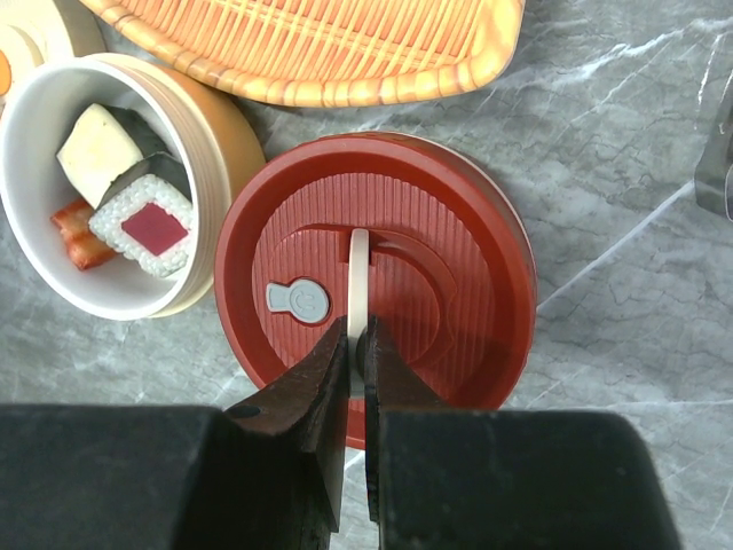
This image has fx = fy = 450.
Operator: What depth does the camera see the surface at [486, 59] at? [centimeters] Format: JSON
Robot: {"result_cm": 14.1}
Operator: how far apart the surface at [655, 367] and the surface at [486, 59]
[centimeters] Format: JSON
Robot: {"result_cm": 14.6}
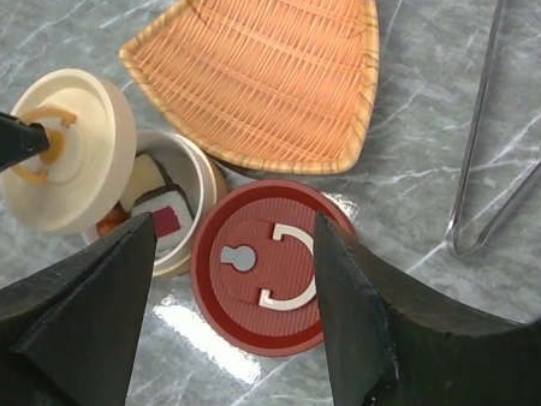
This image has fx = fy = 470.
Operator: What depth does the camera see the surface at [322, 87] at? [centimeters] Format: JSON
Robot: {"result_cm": 38.2}
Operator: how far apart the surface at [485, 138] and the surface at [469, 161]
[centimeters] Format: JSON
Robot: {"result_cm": 2.2}
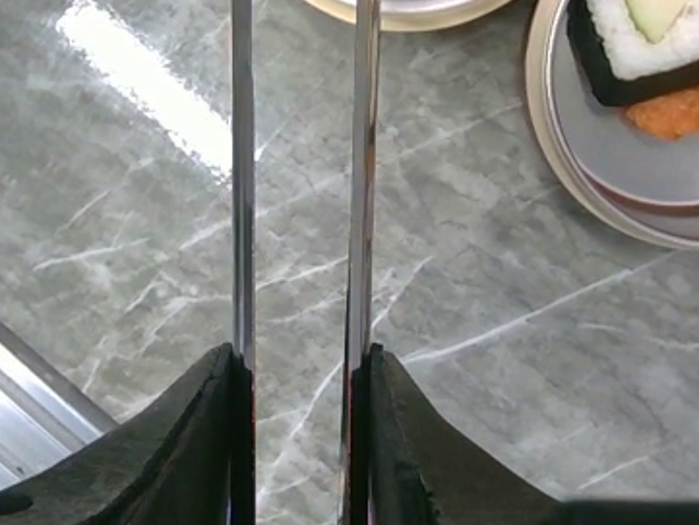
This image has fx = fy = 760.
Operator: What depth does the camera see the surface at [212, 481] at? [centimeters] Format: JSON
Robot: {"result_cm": 10.7}
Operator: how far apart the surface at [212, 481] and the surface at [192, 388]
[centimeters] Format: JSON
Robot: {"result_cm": 1.6}
